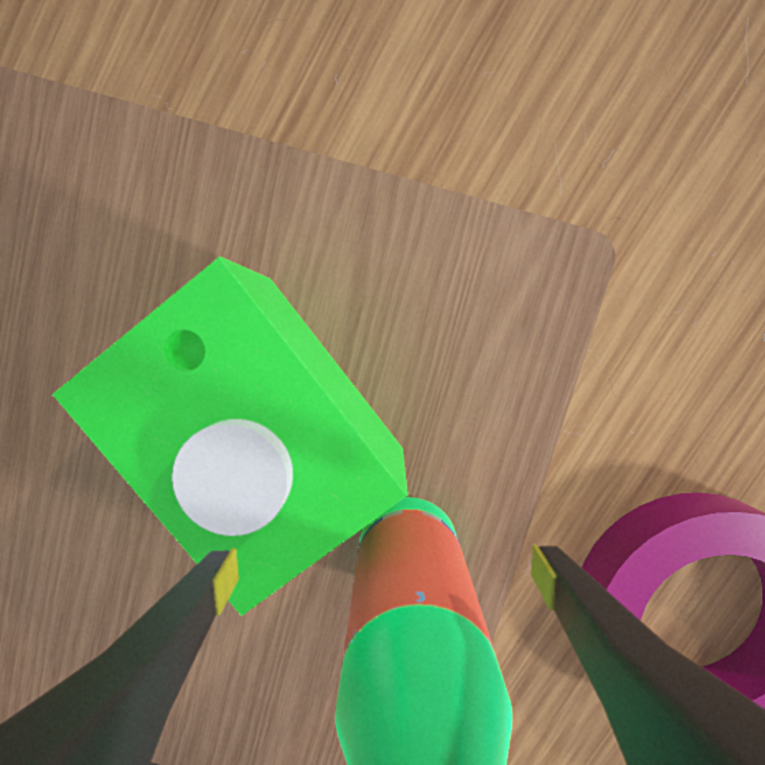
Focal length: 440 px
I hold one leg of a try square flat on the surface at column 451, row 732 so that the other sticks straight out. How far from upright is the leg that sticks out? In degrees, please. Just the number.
68
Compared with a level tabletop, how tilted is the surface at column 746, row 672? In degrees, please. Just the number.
90
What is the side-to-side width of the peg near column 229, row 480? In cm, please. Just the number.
4
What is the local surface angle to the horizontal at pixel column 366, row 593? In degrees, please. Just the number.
90
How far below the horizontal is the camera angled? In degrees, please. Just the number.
83
